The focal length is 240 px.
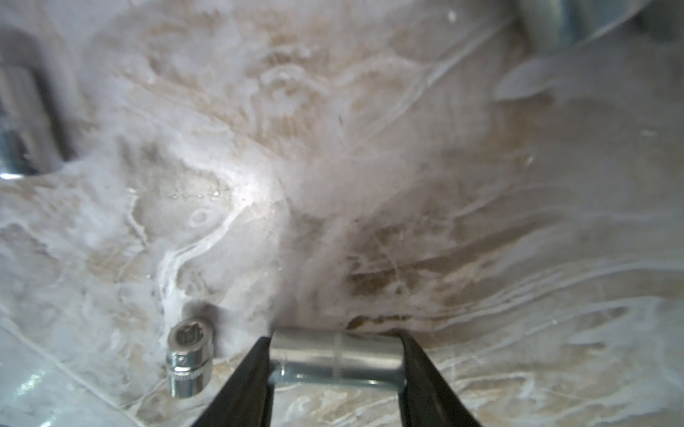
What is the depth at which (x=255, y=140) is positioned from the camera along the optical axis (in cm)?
6.7

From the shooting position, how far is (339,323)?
0.307 ft

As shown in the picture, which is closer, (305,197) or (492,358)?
(305,197)

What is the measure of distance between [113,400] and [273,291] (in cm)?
11.7

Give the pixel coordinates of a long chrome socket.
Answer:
(333, 356)

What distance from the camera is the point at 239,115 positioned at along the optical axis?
0.211 feet

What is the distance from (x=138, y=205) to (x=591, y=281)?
5.93 inches

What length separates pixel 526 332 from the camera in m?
0.091

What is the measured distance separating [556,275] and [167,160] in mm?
128

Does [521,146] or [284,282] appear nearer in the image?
[521,146]

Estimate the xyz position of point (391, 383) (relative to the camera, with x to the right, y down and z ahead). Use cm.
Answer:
(1.8, 5.2, 7.7)

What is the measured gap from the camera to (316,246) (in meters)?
0.080

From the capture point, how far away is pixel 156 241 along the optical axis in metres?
0.082

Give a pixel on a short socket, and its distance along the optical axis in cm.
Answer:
(189, 360), 8.6 cm

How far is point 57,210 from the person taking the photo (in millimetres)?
79

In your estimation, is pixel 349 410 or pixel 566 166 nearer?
pixel 566 166

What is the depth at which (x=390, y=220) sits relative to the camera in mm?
75

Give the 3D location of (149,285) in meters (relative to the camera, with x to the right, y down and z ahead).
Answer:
(-0.071, 0.026, 0.091)
